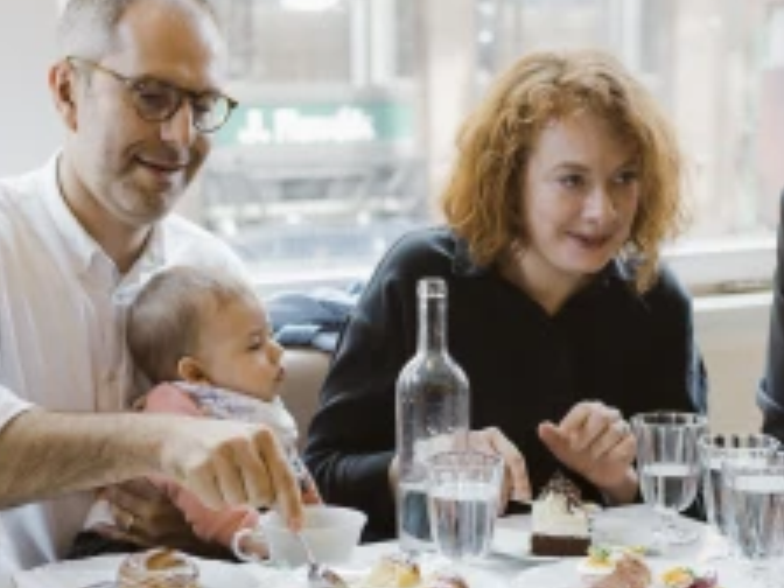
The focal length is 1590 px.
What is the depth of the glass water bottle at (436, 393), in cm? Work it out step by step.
Endpoints: (436, 277), (430, 540)
Physical span ≈ 37.1 cm
Span in pixels = sqrt((436 - 430)^2 + (540 - 277)^2) = 263 px
Distance = focal length * physical span / span in pixels = 1590 * 37.1 / 263 = 224.3 cm
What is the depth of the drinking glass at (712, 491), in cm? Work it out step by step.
Endpoints: (764, 434), (711, 525)
Physical span ≈ 13.0 cm
Span in pixels = sqrt((764 - 711)^2 + (525 - 434)^2) = 105 px
Distance = focal length * physical span / span in pixels = 1590 * 13.0 / 105 = 196.9 cm
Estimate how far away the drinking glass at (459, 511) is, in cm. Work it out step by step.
Endpoints: (464, 448), (464, 561)
Physical span ≈ 13.5 cm
Span in pixels = 561 - 448 = 113 px
Distance = focal length * physical span / span in pixels = 1590 * 13.5 / 113 = 190.0 cm
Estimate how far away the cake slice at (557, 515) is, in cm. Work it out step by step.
Endpoints: (558, 473), (558, 557)
Physical span ≈ 10.8 cm
Span in pixels = 557 - 473 = 84 px
Distance = focal length * physical span / span in pixels = 1590 * 10.8 / 84 = 204.4 cm
